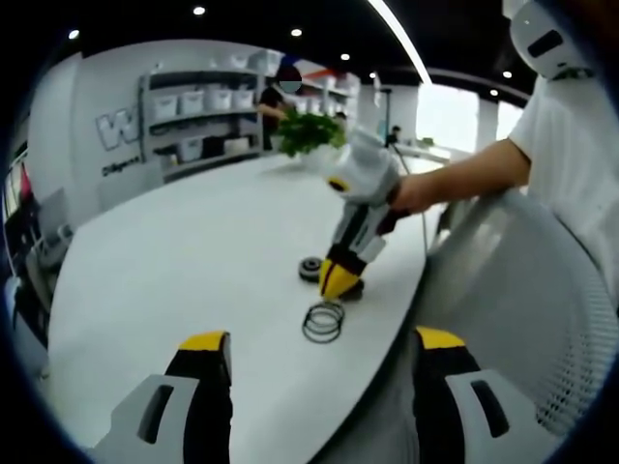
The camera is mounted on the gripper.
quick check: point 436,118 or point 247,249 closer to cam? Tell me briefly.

Point 247,249, I think.

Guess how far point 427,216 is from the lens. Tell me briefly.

51.2 centimetres.

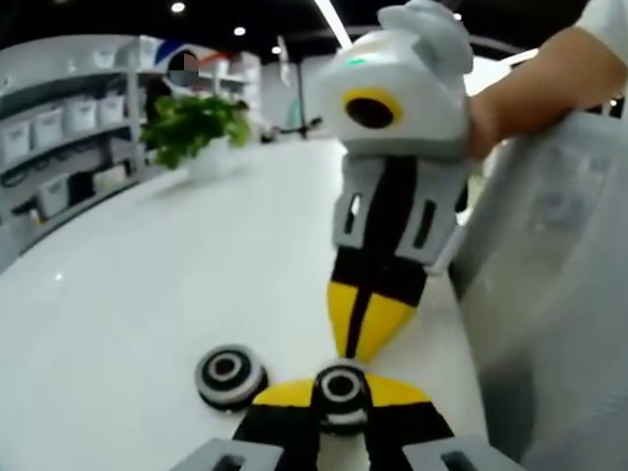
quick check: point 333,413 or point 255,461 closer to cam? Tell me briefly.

Point 255,461, I think.

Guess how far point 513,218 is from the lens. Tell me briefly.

18.8 centimetres.

